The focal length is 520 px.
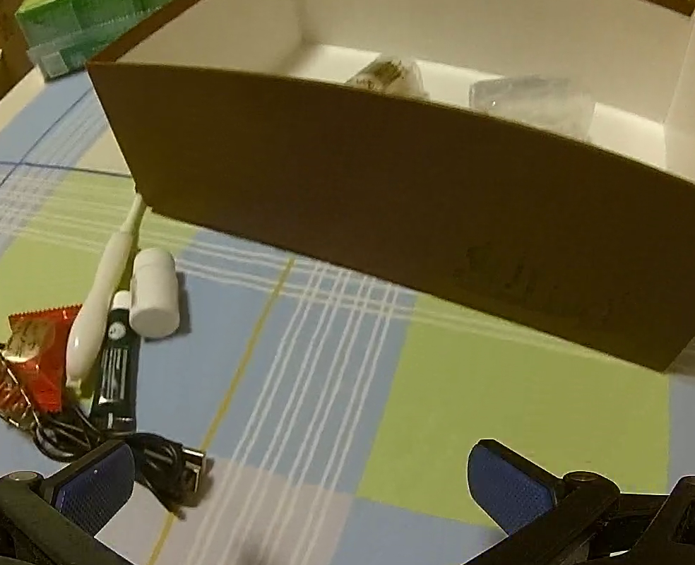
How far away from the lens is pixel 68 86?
47.2 centimetres

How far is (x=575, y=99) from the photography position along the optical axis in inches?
12.06

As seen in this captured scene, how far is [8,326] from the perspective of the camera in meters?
0.285

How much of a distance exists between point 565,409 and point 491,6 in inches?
12.02

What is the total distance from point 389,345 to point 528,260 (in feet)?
0.268

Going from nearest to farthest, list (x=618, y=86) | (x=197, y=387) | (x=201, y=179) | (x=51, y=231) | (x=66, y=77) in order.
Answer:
(x=197, y=387), (x=201, y=179), (x=51, y=231), (x=618, y=86), (x=66, y=77)

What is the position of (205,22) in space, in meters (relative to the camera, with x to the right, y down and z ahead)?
(-0.095, -0.184, 0.330)

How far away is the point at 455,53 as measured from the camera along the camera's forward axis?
0.414 meters

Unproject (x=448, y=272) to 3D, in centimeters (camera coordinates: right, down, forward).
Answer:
(5.1, -0.5, 26.2)

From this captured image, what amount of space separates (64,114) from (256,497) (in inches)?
16.15

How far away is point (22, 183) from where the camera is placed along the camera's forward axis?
1.242 ft

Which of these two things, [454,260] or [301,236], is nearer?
[454,260]

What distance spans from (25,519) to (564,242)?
0.212 meters

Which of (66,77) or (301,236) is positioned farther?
(66,77)

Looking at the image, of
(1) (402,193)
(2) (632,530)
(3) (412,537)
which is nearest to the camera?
(2) (632,530)

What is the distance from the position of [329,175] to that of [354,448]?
0.414 feet

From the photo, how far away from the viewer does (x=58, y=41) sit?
44.8 cm

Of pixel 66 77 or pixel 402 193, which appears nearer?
pixel 402 193

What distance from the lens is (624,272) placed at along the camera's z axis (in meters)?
0.208

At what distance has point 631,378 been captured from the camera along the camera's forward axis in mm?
243

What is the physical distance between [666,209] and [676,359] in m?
0.115

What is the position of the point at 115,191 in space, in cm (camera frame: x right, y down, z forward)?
(-16.9, -6.9, 35.8)

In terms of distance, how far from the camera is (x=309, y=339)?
0.887ft
